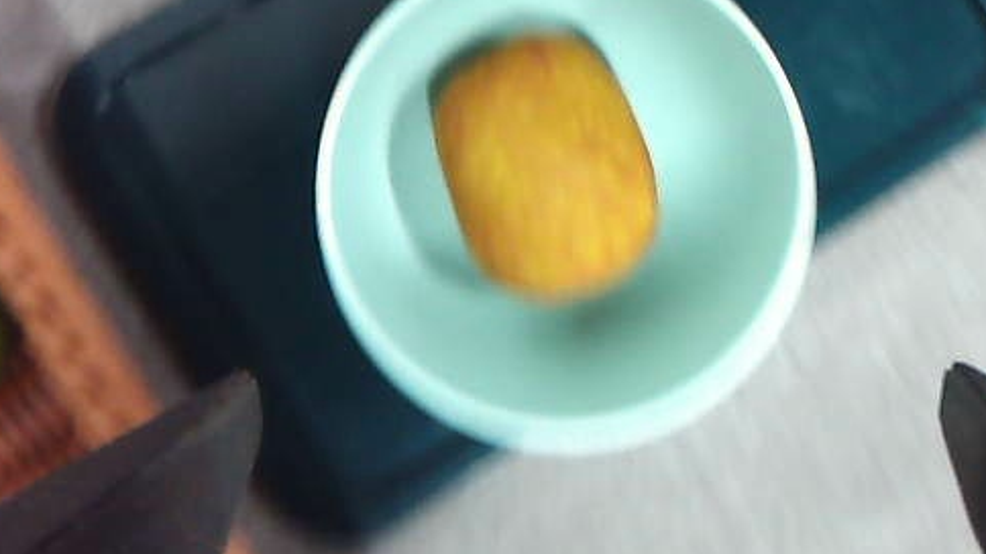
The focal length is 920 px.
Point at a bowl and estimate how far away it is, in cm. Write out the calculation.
Pixel: (614, 369)
Edges: (316, 192), (813, 192)
Size in the image = 813 - 316 = 497 px
Physical size ≈ 12.3 cm
Distance from the camera = focal length × physical size / size in the image = 920 × 12.3 / 497 = 22.8 cm
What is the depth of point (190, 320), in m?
0.268
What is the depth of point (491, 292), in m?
0.265
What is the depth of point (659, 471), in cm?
28.1
